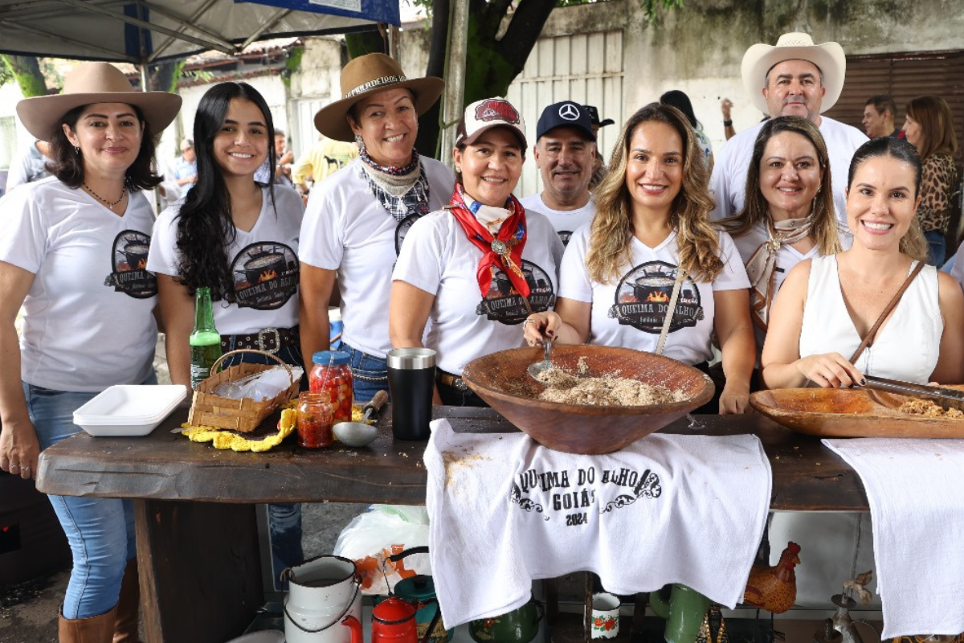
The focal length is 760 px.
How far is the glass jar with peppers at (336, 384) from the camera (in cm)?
218.2
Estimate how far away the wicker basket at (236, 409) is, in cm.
217.2
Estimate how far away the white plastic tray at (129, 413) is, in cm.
224.2
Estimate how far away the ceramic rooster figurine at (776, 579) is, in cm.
228.1
